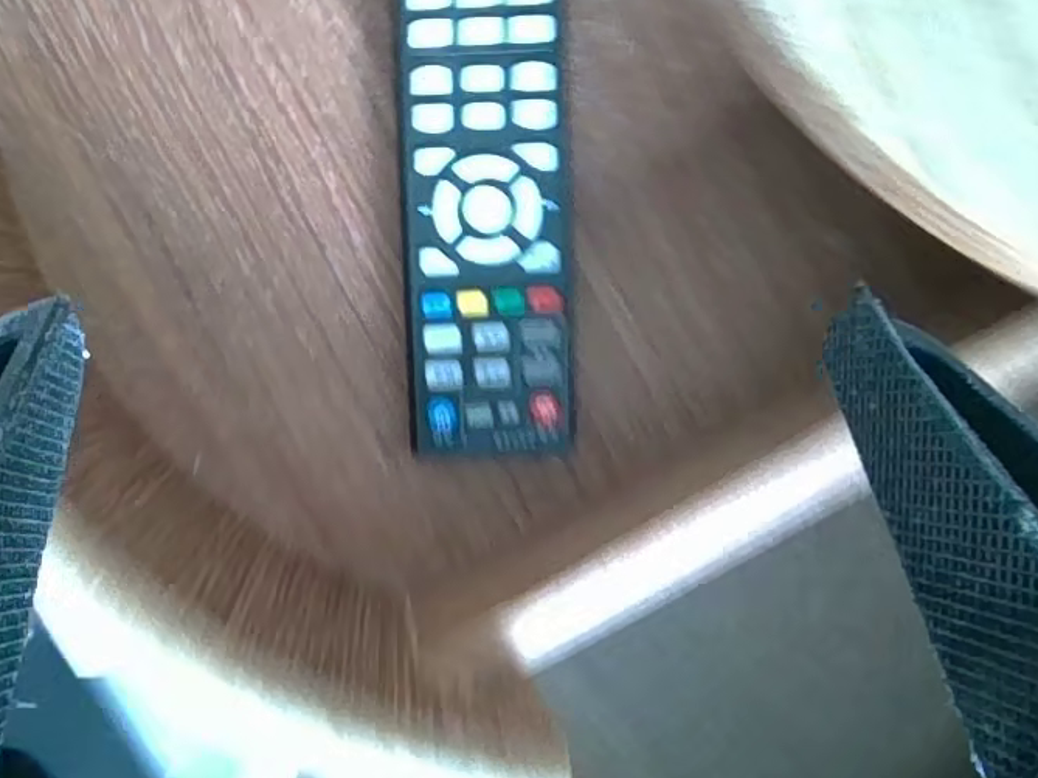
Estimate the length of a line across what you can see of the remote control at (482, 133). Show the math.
Actual size ≈ 5.1 cm
Endpoints: (400, 137), (563, 130)
Apparent size = √((563 - 400)² + (137 - 130)²) = 163 px
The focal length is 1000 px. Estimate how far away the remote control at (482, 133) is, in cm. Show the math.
Depth = focal length · actual size / apparent size = 1000 · 5.1 / 163 = 31.3 cm
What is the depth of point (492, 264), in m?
0.314
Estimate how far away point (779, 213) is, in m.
0.307
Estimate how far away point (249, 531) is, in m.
0.313
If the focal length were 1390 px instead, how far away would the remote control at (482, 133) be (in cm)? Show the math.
Depth = focal length · actual size / apparent size = 1390 · 5.1 / 163 = 43.5 cm
